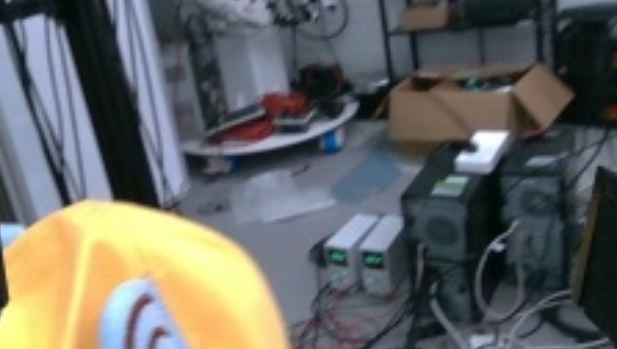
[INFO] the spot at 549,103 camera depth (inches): 102
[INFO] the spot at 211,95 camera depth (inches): 121
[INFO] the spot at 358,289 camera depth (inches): 72
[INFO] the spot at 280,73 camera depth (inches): 124
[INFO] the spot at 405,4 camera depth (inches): 135
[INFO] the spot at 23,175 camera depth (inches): 68
